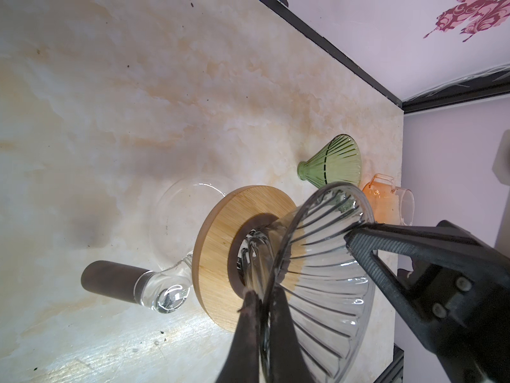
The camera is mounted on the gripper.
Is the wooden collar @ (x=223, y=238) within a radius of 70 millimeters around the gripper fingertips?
yes
